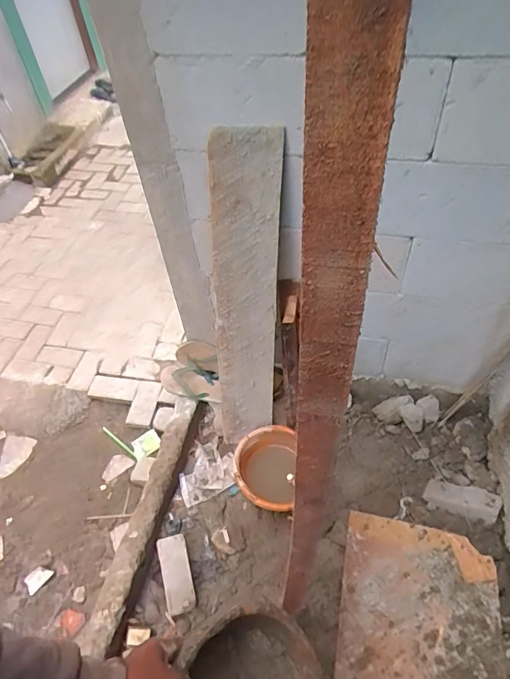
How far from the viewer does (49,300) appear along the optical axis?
2193 mm

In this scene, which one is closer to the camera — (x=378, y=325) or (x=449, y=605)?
(x=449, y=605)

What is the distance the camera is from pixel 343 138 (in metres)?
0.183

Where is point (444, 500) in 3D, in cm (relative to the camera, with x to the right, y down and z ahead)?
(59.1, 50.2, 139.6)

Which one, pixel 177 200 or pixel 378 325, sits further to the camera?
pixel 378 325

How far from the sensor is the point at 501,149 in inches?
37.44

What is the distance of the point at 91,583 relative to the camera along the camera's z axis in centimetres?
148.6

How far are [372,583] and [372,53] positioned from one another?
4.229 ft

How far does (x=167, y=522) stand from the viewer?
1.395 meters

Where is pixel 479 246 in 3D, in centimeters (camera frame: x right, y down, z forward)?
(57.1, -23.8, 114.2)

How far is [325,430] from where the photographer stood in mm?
358

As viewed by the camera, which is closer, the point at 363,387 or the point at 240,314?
the point at 240,314

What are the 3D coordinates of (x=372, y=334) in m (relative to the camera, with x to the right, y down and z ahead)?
(0.384, -0.015, 1.459)

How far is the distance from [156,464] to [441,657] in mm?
925

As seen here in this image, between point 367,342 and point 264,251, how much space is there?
0.539 meters

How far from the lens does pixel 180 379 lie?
1598 millimetres

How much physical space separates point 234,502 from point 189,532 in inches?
6.50

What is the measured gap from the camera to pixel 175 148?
107.2 cm

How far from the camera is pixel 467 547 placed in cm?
123.7

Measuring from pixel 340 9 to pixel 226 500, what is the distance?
57.59 inches

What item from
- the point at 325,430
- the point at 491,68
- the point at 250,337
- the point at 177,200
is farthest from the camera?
the point at 250,337

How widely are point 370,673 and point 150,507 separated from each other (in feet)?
2.362

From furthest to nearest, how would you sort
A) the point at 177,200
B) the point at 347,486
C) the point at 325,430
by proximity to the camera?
the point at 347,486
the point at 177,200
the point at 325,430
